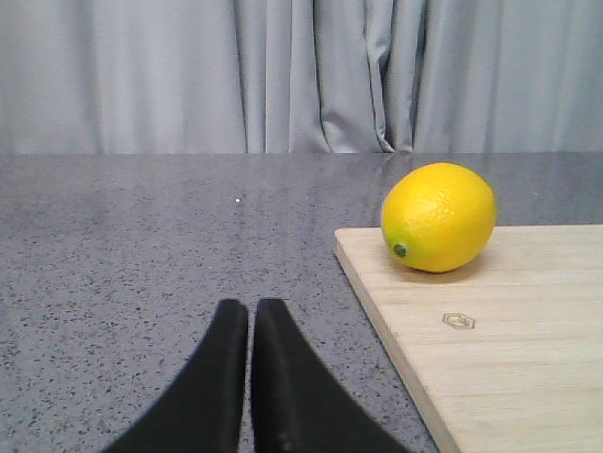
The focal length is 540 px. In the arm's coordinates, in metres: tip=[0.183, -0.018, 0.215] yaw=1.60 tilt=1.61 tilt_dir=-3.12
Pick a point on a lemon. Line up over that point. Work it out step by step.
Lemon: pixel (437, 217)
Spot straight below the gripper: below the picture
Gap right in the picture: about 0.117 m
Gap up in the picture: about 0.203 m
Picture right, in the arm's axes = (cos(yaw), sin(yaw)) = (cos(1.60), sin(1.60)) = (-0.029, 1.000)
Picture up, in the arm's axes = (-sin(yaw), cos(yaw)) = (-1.000, -0.029)
Move = gap right * picture right + gap up * picture up = 0.117 * (-0.029, 1.000) + 0.203 * (-1.000, -0.029) = (-0.206, 0.111) m
New position = tip + move = (0.183, -0.018) + (-0.206, 0.111) = (-0.023, 0.093) m
Length of the move = sqrt((-0.206)^2 + 0.111^2) = 0.234 m
Lined up already (within 0.02 m)? 0.234 >= 0.02, so no
